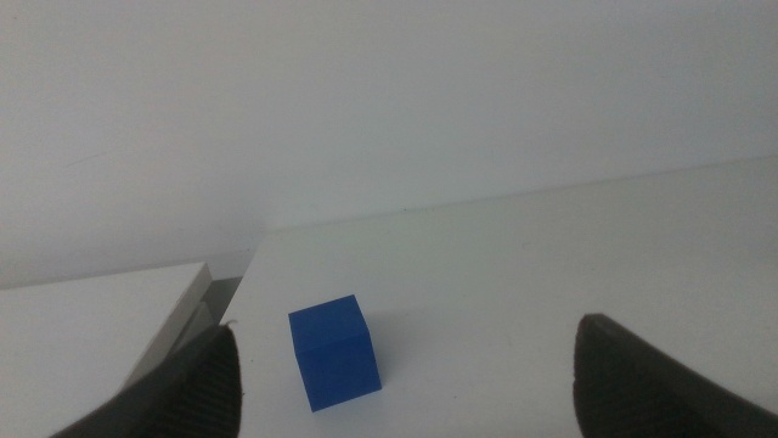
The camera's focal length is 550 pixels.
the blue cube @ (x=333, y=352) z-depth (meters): 0.359
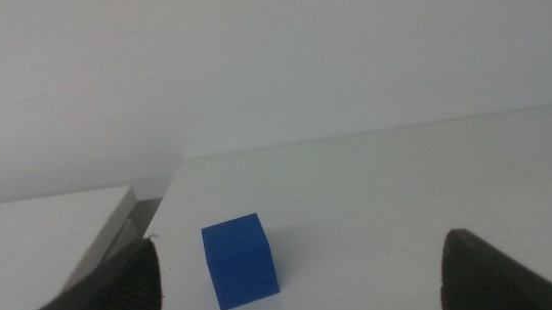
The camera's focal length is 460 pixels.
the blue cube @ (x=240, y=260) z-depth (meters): 0.358
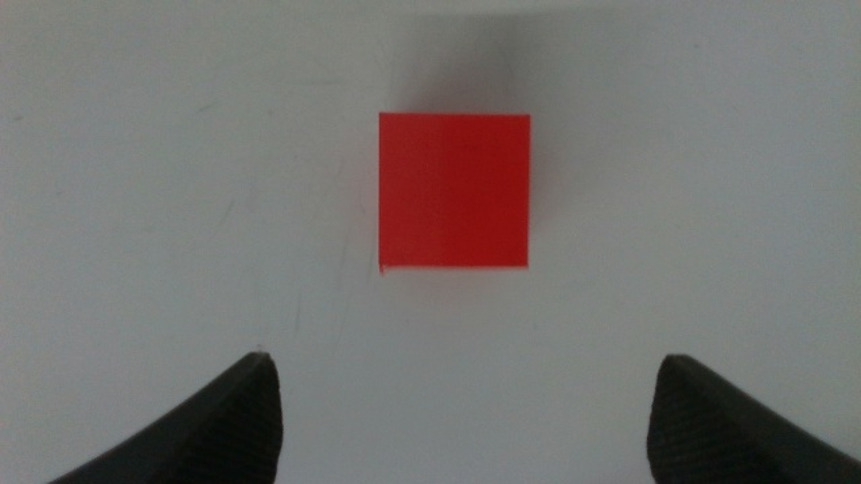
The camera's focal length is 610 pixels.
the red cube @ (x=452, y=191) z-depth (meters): 0.192
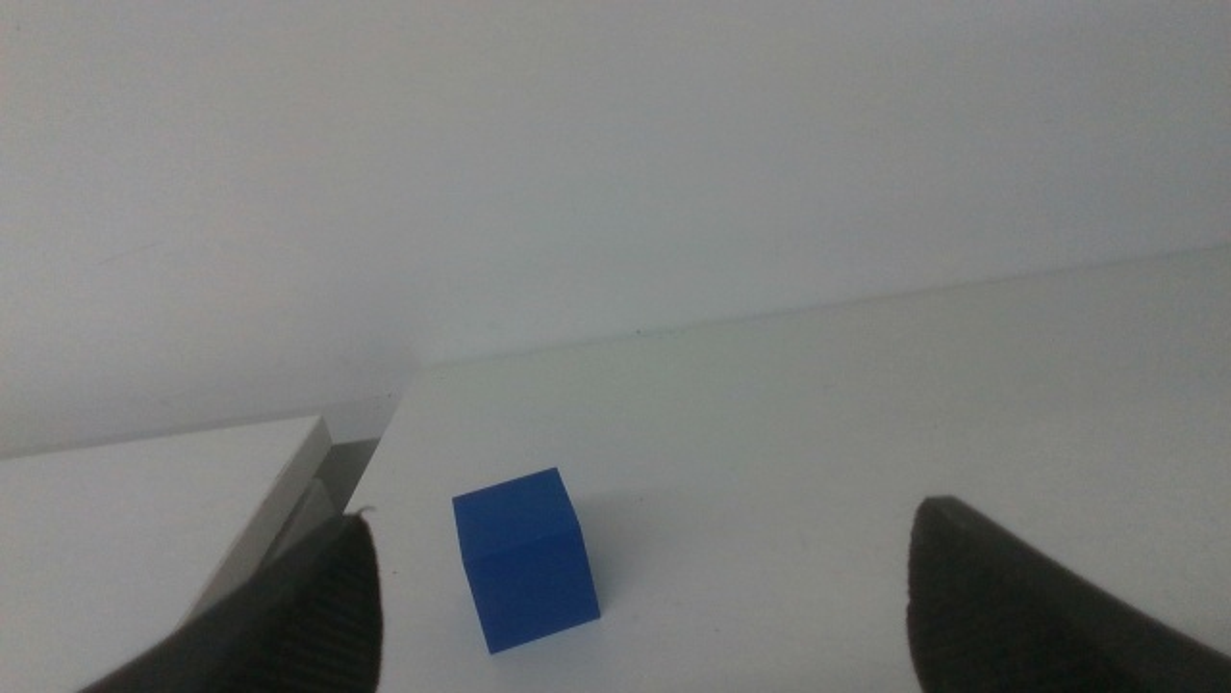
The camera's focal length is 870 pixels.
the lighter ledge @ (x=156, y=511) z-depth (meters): 0.540
